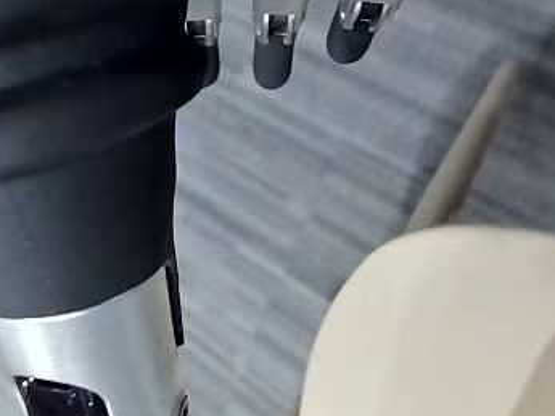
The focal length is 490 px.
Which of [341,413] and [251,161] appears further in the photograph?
[251,161]

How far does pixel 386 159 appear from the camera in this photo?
0.736 m

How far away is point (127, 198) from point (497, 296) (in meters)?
0.271

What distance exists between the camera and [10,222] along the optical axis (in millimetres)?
58

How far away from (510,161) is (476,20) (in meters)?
0.184

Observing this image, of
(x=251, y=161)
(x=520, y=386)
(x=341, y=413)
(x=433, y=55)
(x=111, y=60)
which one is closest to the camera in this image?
(x=111, y=60)

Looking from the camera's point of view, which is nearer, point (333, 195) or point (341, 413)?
point (341, 413)

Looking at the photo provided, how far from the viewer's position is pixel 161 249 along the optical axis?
74 millimetres

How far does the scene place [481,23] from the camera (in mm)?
607

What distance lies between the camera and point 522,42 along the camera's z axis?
0.601 m

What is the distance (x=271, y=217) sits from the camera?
2.920 ft

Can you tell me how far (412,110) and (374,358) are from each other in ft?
1.391

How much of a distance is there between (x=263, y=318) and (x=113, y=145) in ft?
3.317

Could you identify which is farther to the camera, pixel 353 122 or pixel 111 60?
pixel 353 122

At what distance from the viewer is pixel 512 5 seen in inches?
23.11

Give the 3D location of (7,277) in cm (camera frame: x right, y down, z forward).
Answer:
(-3.7, 0.9, 6.2)

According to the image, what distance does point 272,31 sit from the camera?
0.690 ft

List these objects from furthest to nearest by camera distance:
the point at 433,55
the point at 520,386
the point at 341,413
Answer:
the point at 433,55, the point at 341,413, the point at 520,386

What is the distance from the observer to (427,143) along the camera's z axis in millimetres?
700

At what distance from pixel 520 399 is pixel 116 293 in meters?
0.314

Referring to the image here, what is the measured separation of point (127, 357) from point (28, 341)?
15mm

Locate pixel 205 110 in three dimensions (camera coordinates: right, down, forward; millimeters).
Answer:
(-126, -173, 838)

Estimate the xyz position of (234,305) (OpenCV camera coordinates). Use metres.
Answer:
(-0.095, 0.214, 1.067)
